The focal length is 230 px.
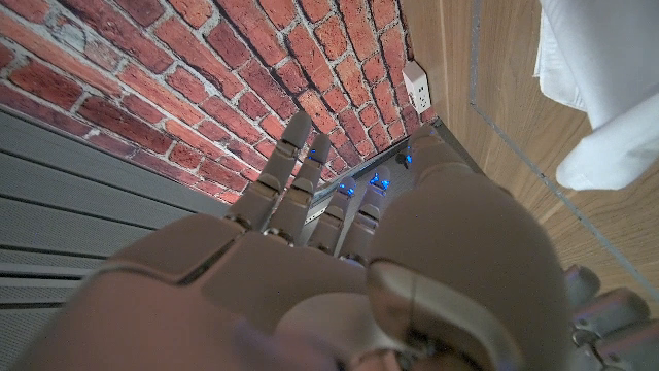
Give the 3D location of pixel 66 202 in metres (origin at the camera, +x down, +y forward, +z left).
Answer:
(0.041, 1.118, 1.305)

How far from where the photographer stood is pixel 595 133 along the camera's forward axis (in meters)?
0.156

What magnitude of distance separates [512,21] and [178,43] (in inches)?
23.23

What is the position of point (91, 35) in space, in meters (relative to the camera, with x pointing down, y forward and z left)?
(-0.274, 0.430, 0.455)

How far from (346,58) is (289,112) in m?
0.217

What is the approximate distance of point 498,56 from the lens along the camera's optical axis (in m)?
0.345

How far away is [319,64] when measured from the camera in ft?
2.014

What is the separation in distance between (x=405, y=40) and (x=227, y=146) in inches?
23.86

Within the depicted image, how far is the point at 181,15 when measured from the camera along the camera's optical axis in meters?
0.446

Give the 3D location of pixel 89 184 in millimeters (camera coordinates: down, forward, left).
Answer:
(-40, 1182, 1263)

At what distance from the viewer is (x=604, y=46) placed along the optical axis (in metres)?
0.209

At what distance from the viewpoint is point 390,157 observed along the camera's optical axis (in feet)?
6.921

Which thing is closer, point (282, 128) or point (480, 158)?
point (480, 158)

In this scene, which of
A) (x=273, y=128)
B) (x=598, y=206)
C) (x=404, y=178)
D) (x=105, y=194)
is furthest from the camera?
(x=404, y=178)

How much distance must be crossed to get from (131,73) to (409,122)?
857 millimetres

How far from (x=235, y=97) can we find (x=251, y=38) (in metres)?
0.149

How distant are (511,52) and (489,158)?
0.979 ft

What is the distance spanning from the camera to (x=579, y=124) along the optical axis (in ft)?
0.912

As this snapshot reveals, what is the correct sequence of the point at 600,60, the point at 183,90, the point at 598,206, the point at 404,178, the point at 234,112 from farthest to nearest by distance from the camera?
the point at 404,178
the point at 234,112
the point at 183,90
the point at 598,206
the point at 600,60

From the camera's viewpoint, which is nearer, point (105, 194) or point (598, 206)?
point (598, 206)

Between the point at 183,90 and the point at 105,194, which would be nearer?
the point at 183,90

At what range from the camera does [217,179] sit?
0.821m

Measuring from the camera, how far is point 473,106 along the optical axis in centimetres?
50.0
